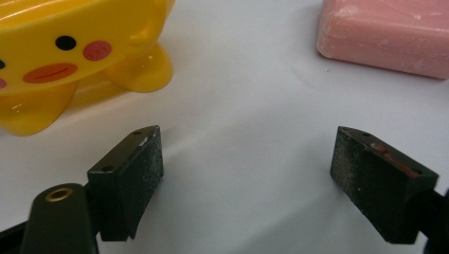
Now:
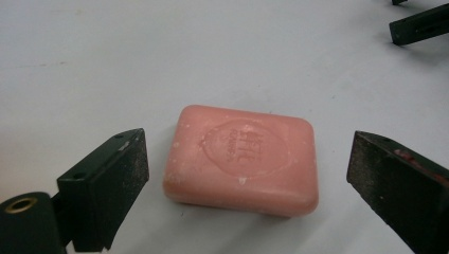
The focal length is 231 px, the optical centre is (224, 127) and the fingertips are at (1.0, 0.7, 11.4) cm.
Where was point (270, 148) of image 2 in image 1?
out of view
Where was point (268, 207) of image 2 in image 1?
[438, 50]
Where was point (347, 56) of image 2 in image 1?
out of view
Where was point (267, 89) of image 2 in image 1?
out of view
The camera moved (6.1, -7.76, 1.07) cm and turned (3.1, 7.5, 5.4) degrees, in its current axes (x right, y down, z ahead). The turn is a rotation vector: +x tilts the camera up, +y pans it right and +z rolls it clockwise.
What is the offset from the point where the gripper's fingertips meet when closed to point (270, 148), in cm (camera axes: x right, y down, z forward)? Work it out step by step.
Same point in image 1: out of view, so can't triangulate
Estimated depth ≈ 11.8 cm
Right of the camera = (x − centre x) × depth / focal length = (270 − 224) × 11.8 / 231 = 2.3 cm
Down from the camera = (y − centre y) × depth / focal length = (148 − 127) × 11.8 / 231 = 1.1 cm
From the fingertips = (right, down, depth) − fingertips = (2.3, 1.1, 11.8) − (1.0, 0.7, 11.4) = (1.3, 0.4, 0.4) cm
Between the fingers? yes
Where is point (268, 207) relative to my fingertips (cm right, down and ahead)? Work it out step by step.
Same point in image 1: (438, 50)
Lens distortion: small
Without the rotation = (438, 50) rotated by (-3.1, -7.5, -5.4) degrees = (378, 54)
Disparity in y = 54 − 207 = -153 px
Pixels from centre = 54 − 127 = -73 px
Depth = (focal length × move down − pixels from centre × move ahead) / disparity = (231 × (-7.76) − (-73) × 1.07) / (-153) = (-1792.56 − (-78.11)) / (-153) = -1714.45 / (-153) = 11.2 cm
Right of the camera = (x − centre x) × depth / focal length = (268 − 224) × 11.2 / 231 = 2.1 cm
Down from the camera = (y − centre y) × depth / focal length = (207 − 127) × 11.2 / 231 = 3.9 cm
From the fingertips = (right, down, depth) − fingertips = (2.1, 3.9, 11.2) − (1.0, 0.7, 11.4) = (1.1, 3.2, -0.2) cm
Between the fingers? no
